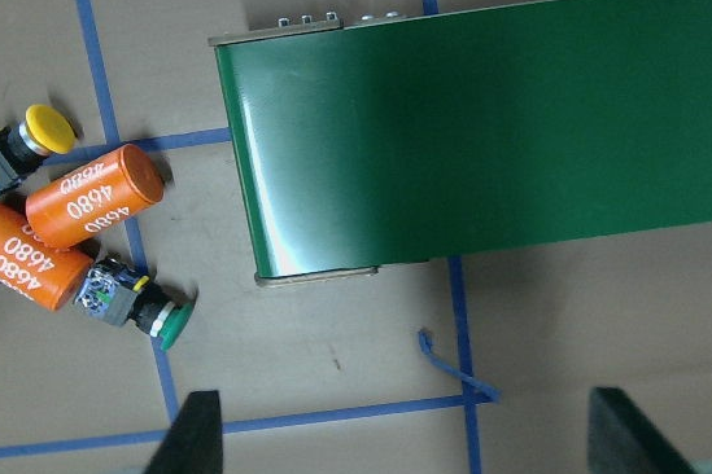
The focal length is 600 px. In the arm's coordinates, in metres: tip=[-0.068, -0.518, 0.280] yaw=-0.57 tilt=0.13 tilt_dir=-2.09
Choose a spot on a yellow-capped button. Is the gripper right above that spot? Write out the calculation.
Yellow-capped button: pixel (48, 127)
Where the gripper would land: (379, 193)
Offset right in the image ≈ -0.222 m
Offset up in the image ≈ 0.035 m
Image right, in the arm's axes = (cos(yaw), sin(yaw)) = (cos(-0.57), sin(-0.57)) = (0.842, -0.540)
Image up, in the arm's axes = (-sin(yaw), cos(yaw)) = (0.540, 0.842)
Move = offset right × image right + offset up × image up = -0.222 × (0.842, -0.540) + 0.035 × (0.540, 0.842) = (-0.168, 0.149) m
Goal = tip + move = (-0.068, -0.518) + (-0.168, 0.149) = (-0.236, -0.369) m
Distance to move = √((-0.168)² + 0.149²) = 0.225 m
Lined up (within 0.02 m)? 0.225 ≥ 0.02, so no
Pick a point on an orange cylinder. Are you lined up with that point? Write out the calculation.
Orange cylinder: pixel (105, 192)
Where the gripper would land: (379, 193)
Offset right in the image ≈ -0.178 m
Offset up in the image ≈ -0.005 m
Image right, in the arm's axes = (cos(yaw), sin(yaw)) = (cos(-0.57), sin(-0.57)) = (0.842, -0.540)
Image up, in the arm's axes = (-sin(yaw), cos(yaw)) = (0.540, 0.842)
Move = offset right × image right + offset up × image up = -0.178 × (0.842, -0.540) + (-0.005) × (0.540, 0.842) = (-0.153, 0.092) m
Goal = tip + move = (-0.068, -0.518) + (-0.153, 0.092) = (-0.221, -0.426) m
Distance to move = √((-0.153)² + 0.092²) = 0.179 m
Lined up (within 0.02 m)? 0.179 ≥ 0.02, so no
